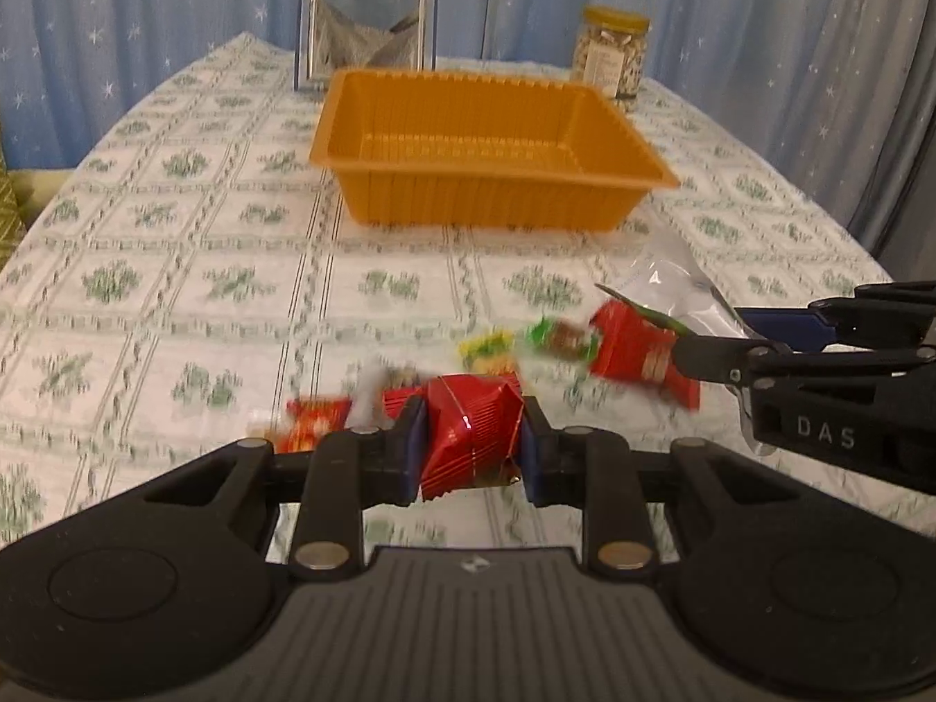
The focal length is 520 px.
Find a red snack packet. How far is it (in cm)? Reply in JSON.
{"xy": [473, 411], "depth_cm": 13.2}
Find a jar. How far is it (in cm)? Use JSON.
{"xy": [609, 57], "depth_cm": 62.8}
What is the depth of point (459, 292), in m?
0.334
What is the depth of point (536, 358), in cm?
29.6
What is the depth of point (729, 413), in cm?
27.2
